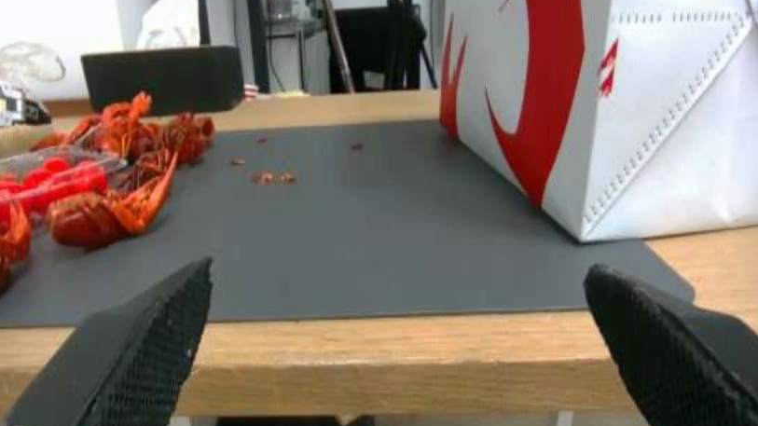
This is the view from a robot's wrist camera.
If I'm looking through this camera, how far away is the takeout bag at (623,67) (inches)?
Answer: approx. 9.8 in
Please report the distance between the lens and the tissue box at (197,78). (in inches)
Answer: approx. 29.0 in
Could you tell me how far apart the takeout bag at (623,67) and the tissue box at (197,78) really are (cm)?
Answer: approx. 65.1 cm
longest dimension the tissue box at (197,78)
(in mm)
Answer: approx. 247 mm
